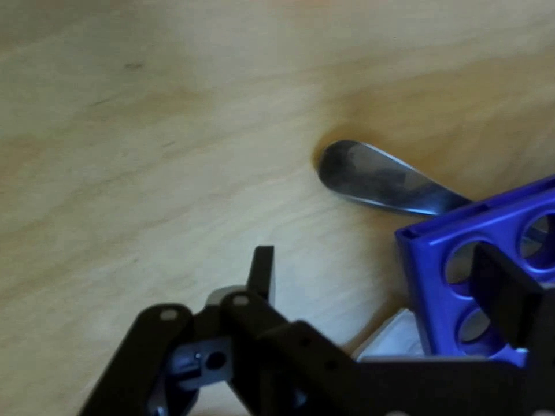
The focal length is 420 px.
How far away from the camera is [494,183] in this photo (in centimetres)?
19.9

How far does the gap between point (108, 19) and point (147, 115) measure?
36 millimetres

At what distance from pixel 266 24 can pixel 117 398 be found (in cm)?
13.8

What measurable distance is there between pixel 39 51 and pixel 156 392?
0.135 m

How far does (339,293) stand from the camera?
21.1 cm

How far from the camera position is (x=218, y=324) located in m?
0.115

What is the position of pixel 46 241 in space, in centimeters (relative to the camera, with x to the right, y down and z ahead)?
(-9.7, 1.4, 18.4)

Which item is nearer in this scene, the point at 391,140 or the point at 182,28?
the point at 182,28

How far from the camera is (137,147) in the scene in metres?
0.174

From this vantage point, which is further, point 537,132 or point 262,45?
point 537,132

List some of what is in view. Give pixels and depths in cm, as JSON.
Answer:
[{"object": "silver utensil", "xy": [382, 175], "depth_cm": 18.8}]

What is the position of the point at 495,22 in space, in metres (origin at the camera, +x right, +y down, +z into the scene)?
(0.091, -0.078, 0.174)

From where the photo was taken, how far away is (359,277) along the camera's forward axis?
209 millimetres

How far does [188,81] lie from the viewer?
16.8 cm

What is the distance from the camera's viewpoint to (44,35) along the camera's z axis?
0.158m

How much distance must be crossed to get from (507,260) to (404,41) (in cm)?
9.6

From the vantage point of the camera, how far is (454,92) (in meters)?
0.181
